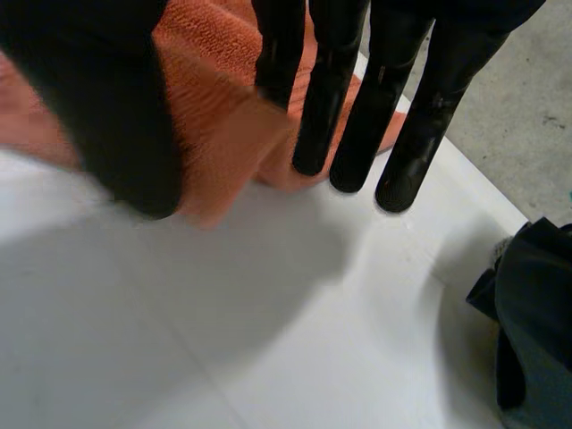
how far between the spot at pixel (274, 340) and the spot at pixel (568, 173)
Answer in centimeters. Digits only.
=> 53.9
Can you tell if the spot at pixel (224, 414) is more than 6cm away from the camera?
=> yes
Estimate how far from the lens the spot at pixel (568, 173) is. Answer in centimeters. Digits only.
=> 47.6
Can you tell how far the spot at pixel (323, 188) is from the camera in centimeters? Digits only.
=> 20.2
